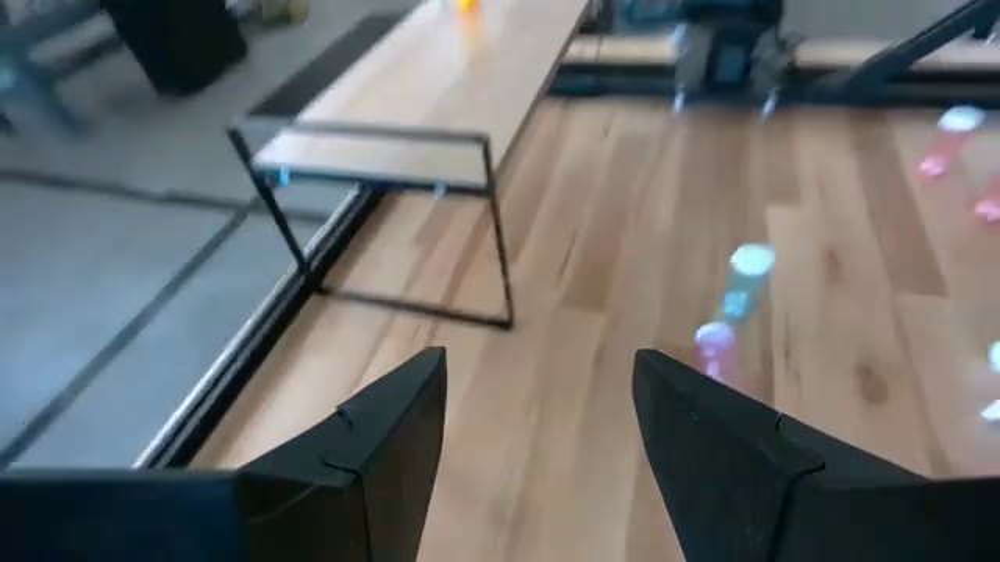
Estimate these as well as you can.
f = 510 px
Question for the scene: gripper goes 40 centimeters ahead in its facing direction — is the white cap seen at (752, 259) still beyond it? (yes/no)
Answer:
No.
Must the jaws be moved left so they line up with the white cap seen at (752, 259)? (yes/no)
Answer:
No.
